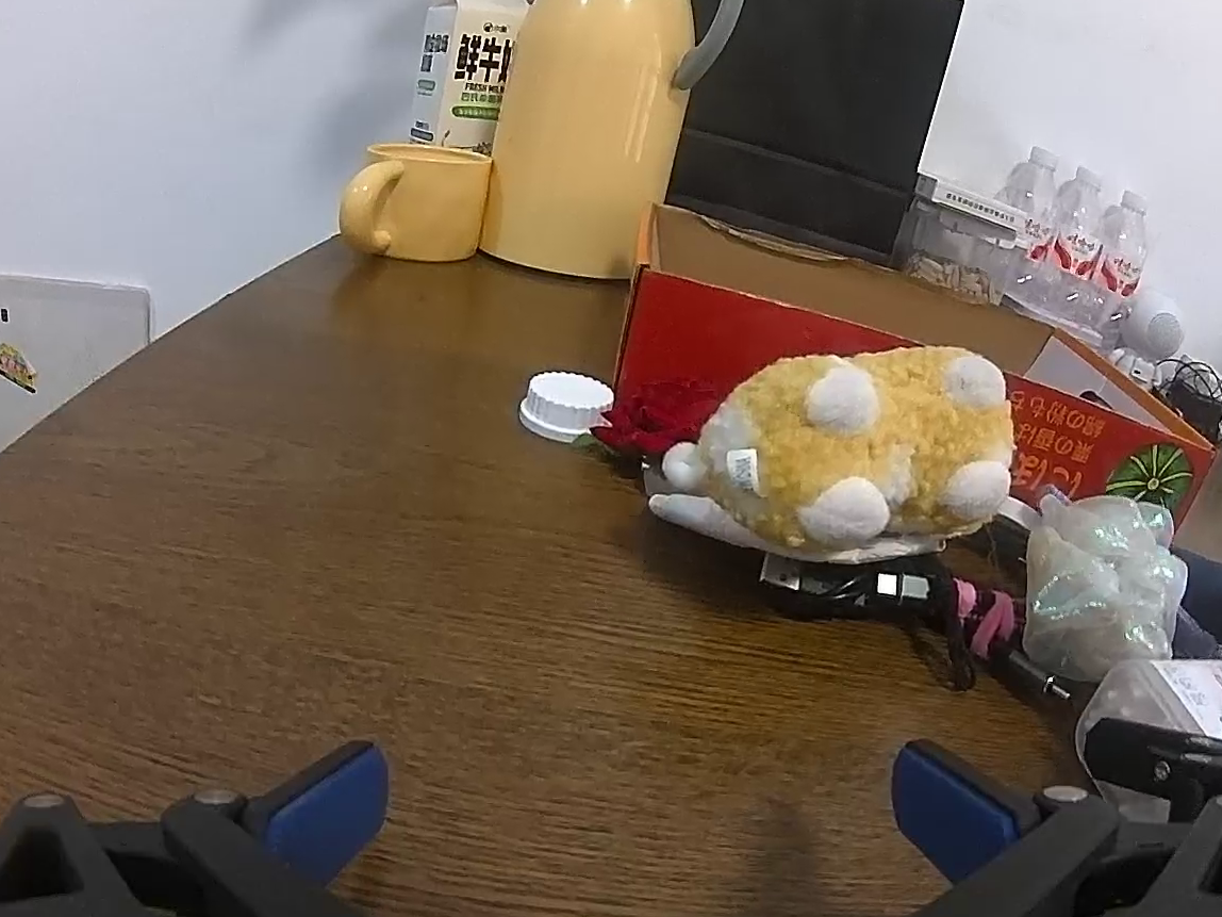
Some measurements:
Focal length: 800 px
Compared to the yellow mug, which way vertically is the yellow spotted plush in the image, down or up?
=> down
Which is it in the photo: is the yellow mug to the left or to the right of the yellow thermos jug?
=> left
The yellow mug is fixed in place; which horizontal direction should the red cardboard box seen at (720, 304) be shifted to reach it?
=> left
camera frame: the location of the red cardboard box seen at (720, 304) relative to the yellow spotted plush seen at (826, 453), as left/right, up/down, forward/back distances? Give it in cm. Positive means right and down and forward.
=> -1.5, -7.9, +12.4
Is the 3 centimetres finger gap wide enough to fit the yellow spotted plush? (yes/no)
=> No.
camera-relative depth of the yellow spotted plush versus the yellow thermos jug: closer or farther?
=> closer
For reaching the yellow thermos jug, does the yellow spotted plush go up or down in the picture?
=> up
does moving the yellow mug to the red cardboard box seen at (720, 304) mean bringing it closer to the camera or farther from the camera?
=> closer
